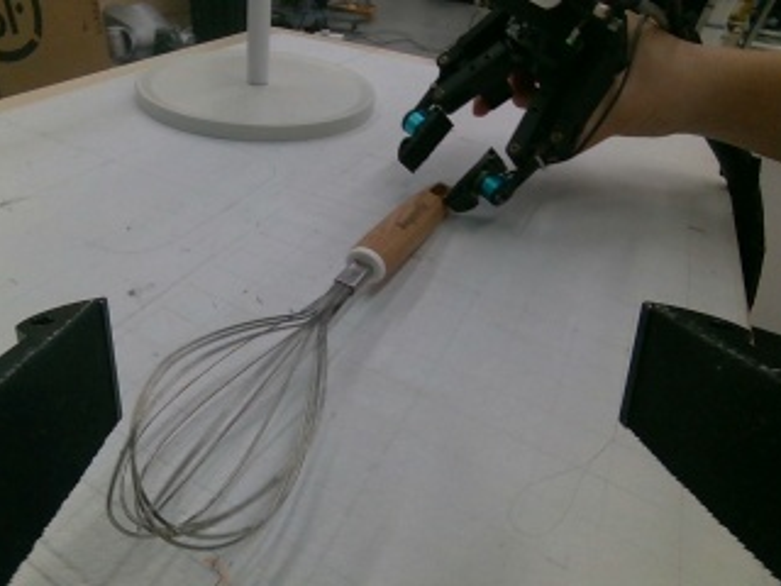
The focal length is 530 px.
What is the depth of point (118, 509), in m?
0.164
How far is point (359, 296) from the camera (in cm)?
25.9
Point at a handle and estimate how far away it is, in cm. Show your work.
Location: (394, 238)
Edges: (388, 215), (419, 246)
Size in pixels = sqrt((419 - 388)^2 + (246 - 215)^2) = 44 px
Actual size: about 2.3 cm
Depth = focal length * actual size / size in pixels = 530 * 2.3 / 44 = 27.7 cm
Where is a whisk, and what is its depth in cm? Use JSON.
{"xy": [225, 416], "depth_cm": 19.6}
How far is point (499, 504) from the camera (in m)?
0.176
